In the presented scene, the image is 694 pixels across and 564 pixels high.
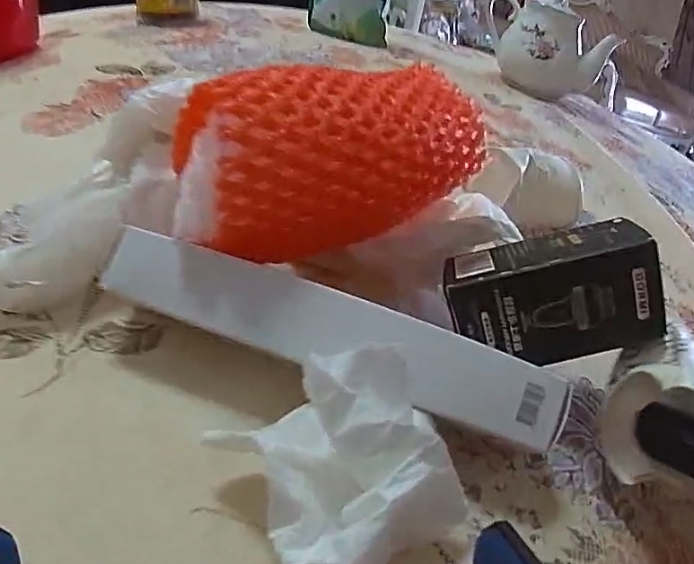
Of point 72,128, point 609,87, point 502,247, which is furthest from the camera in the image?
point 609,87

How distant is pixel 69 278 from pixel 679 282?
15.57 inches

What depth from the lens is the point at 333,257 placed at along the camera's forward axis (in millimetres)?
218

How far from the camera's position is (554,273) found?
189 mm

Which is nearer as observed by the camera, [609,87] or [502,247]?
[502,247]

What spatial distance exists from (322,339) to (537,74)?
68.0 centimetres

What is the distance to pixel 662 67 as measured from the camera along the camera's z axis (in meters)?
4.62

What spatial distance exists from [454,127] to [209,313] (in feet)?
0.38

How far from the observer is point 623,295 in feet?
0.61

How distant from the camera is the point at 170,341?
0.650 feet

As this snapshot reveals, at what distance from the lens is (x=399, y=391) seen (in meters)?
0.15

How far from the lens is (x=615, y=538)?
0.17 m

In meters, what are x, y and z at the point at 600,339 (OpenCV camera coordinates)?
(0.095, 0.018, 0.190)

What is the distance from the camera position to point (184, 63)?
1.687 ft

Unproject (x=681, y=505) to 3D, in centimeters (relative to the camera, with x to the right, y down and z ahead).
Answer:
(14.6, 8.4, 18.9)

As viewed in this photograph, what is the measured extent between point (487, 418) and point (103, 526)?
119 mm

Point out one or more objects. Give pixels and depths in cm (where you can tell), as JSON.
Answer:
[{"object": "orange foam net", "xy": [331, 163]}, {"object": "teapot", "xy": [551, 42], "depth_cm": 68.6}, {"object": "crumpled tissue", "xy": [358, 478], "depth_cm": 13.6}, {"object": "long white box", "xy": [322, 334], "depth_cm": 17.3}, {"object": "black carton", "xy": [556, 303], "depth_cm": 19.0}, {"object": "cup", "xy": [628, 429], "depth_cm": 17.4}]

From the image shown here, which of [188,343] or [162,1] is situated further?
[162,1]
